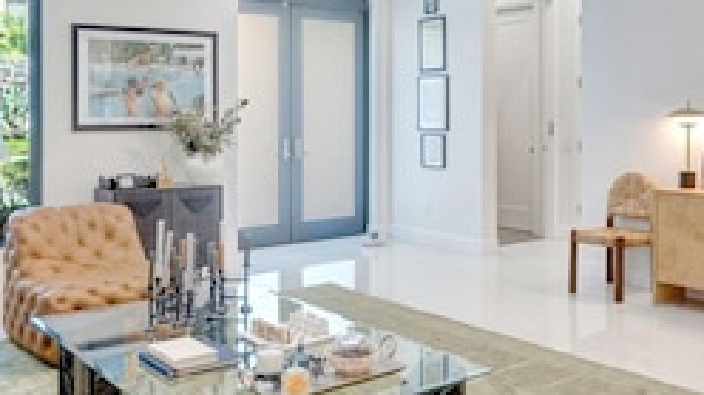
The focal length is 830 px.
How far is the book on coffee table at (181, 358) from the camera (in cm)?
301.5
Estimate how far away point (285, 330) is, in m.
3.237
